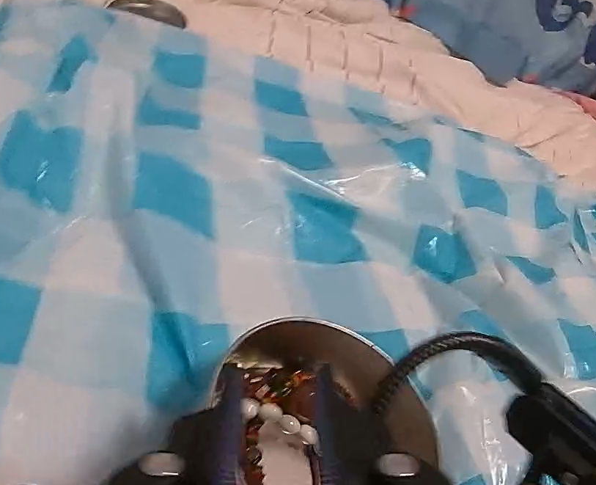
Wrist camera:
depth excess of the surface at (501, 332) over the surface at (69, 431): 14.6 cm
depth excess of the surface at (173, 136) over the surface at (501, 450): 8.6 cm
depth excess of the surface at (548, 155) over the surface at (156, 378): 52.6 cm
camera-to-surface at (105, 432) distance: 14.8 cm
3D dist the surface at (501, 332) to the surface at (156, 378): 22.6 cm
